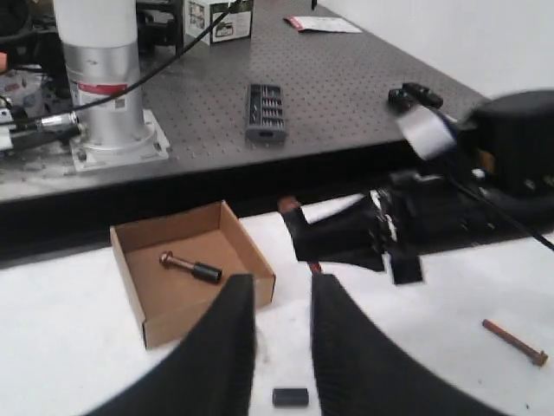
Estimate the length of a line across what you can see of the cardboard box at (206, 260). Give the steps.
Actual span ≈ 15.3 cm
Endpoints: (126, 289), (254, 243)
Span in the image = √((254 - 126)² + (289 - 243)²) = 136 px
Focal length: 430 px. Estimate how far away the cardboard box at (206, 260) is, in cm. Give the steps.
Depth = focal length · actual span / span in the image = 430 · 15.3 / 136 = 48.4 cm
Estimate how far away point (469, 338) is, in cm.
50.5
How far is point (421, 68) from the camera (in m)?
1.066
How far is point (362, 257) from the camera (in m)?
0.307
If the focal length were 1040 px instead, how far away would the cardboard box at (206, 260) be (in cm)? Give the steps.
Depth = focal length · actual span / span in the image = 1040 · 15.3 / 136 = 117.0 cm
